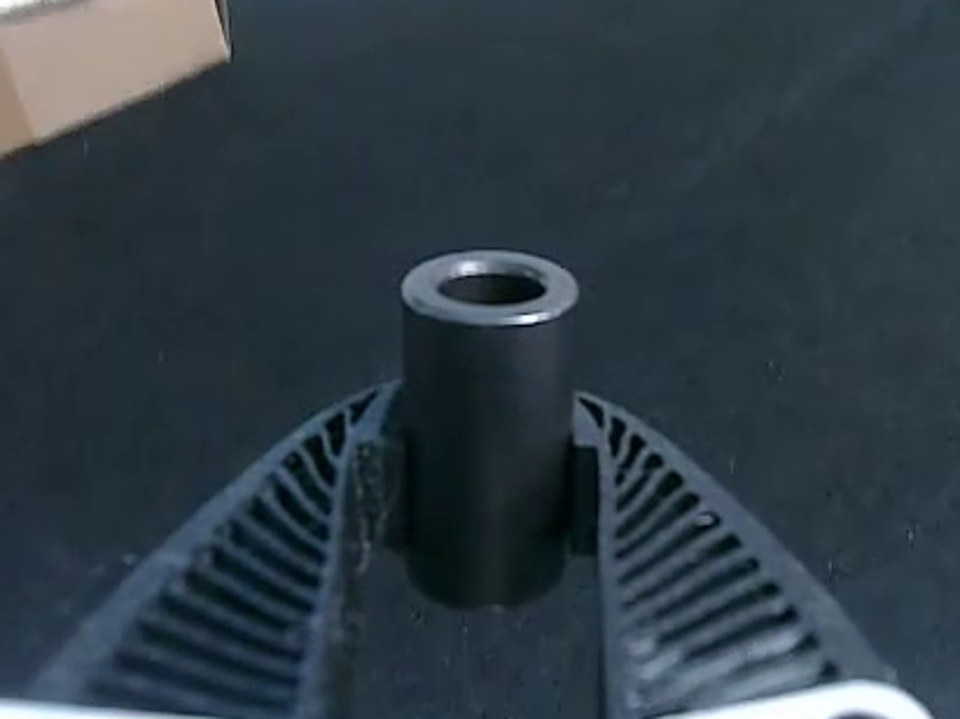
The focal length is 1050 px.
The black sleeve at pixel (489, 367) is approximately 2 cm in width.
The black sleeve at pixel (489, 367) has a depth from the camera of 11 cm.
